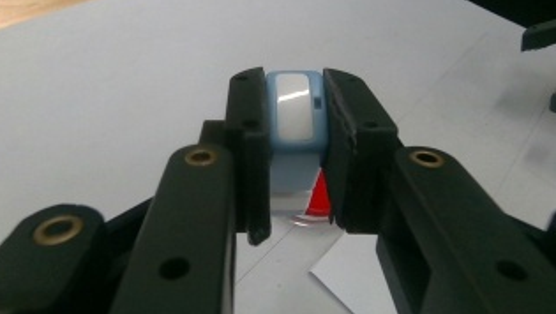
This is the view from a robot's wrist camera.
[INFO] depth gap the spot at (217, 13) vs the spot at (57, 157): 0.151m
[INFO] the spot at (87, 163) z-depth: 0.250m
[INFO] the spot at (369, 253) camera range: 0.246m
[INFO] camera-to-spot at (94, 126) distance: 0.271m
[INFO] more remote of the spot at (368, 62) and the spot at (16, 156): The spot at (368, 62)
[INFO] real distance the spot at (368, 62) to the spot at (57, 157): 0.292m
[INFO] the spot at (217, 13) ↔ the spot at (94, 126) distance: 0.196m
